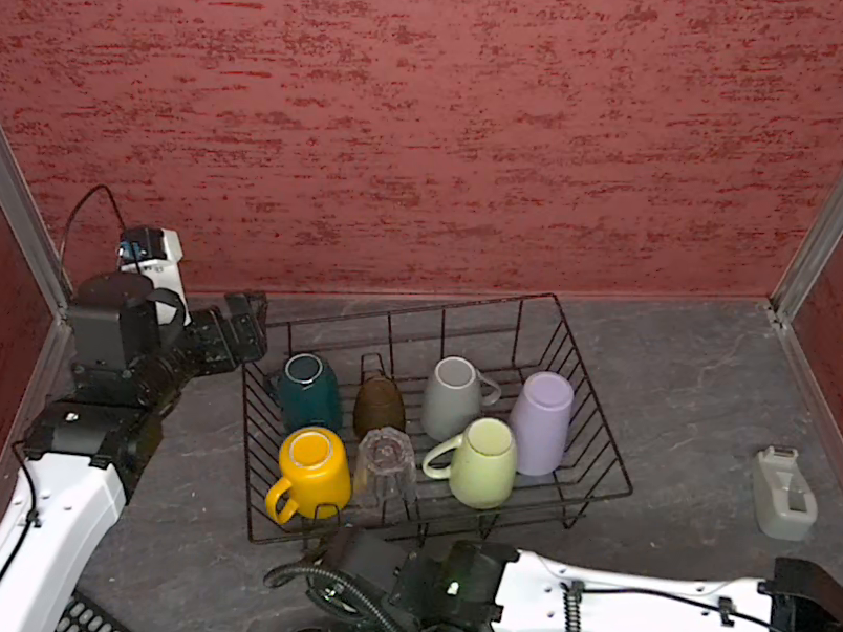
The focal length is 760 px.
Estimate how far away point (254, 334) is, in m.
0.71
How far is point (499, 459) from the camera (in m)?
0.90
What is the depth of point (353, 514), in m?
0.97
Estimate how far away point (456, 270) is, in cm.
124.1
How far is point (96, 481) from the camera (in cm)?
52.6
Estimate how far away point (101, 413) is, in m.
0.57
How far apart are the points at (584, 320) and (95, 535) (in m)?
0.89
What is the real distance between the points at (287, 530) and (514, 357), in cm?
44.0
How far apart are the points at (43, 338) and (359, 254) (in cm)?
54.1
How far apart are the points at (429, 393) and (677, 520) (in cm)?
36.5
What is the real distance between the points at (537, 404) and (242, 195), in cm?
53.3
